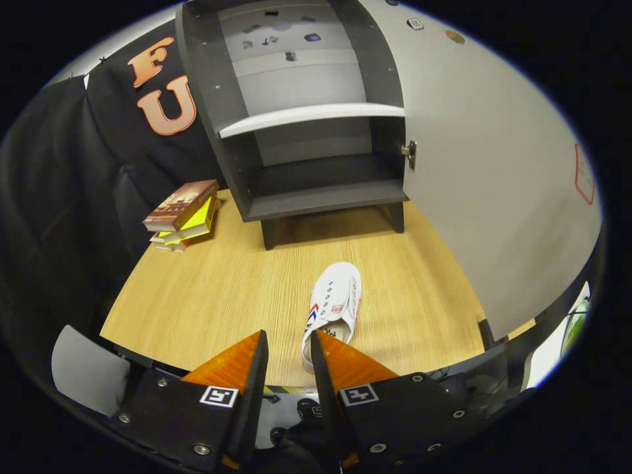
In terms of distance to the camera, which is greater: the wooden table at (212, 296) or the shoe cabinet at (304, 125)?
shoe cabinet

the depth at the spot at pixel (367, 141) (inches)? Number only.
23.1

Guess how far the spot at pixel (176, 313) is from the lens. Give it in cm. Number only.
39.1

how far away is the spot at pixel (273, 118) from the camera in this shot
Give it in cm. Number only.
30.7

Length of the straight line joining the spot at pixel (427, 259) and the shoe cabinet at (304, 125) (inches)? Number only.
20.3

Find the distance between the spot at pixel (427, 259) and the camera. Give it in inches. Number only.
16.7

